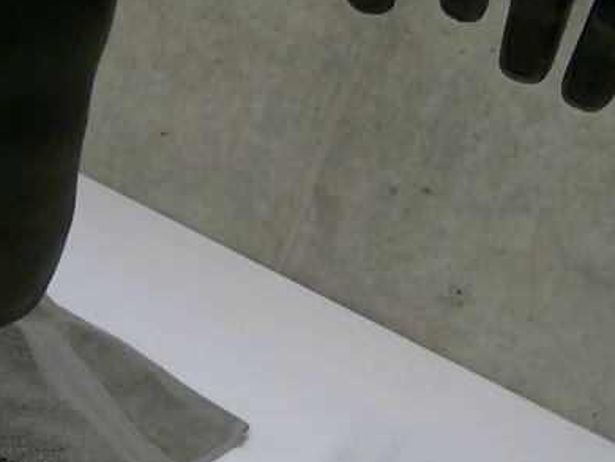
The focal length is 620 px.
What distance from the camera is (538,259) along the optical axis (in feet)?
2.133

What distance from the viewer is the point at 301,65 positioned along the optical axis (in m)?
0.724

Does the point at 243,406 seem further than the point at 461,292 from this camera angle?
No

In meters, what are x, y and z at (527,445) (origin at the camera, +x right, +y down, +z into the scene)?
(0.212, 0.207, 0.582)

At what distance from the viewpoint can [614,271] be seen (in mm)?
621

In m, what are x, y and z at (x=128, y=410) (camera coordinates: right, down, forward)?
(-0.122, 0.123, 0.431)

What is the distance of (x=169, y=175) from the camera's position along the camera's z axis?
822mm

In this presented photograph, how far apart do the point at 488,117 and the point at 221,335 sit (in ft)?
1.158

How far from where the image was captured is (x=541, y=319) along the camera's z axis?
658mm

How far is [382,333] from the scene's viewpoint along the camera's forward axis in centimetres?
71.2

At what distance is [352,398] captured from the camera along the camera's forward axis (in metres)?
0.572

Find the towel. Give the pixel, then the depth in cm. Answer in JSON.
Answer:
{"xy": [115, 420], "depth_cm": 41.3}

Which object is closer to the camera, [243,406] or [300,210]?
[243,406]

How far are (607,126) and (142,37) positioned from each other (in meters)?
0.565

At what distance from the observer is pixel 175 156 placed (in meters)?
0.813

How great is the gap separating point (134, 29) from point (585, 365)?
67.5cm

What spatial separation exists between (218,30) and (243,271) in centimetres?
29.2
